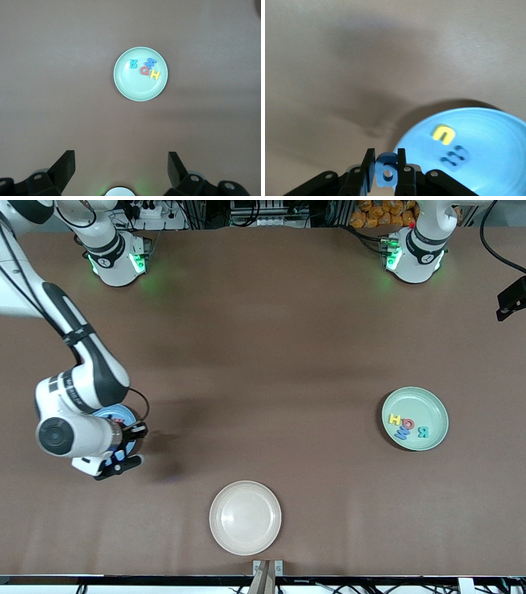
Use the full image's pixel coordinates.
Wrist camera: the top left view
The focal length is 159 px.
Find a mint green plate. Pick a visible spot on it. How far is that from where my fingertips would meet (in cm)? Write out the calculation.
Where the fingertips would meet: at (121, 159), depth ≈ 16.4 cm
Mint green plate: at (140, 88), depth ≈ 61.5 cm
Forward = object depth - fingertip depth = 61.5 - 16.4 = 45.1 cm
Right of the fingertips ≈ 4.6 cm
Down from the fingertips ≈ -10.6 cm
Straight-line distance = √(forward² + right² + down²) = √(45.1² + 4.6² + (-10.6)²) = 46.6 cm
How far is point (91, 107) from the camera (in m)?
0.64
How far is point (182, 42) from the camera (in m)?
0.59
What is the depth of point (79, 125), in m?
0.66
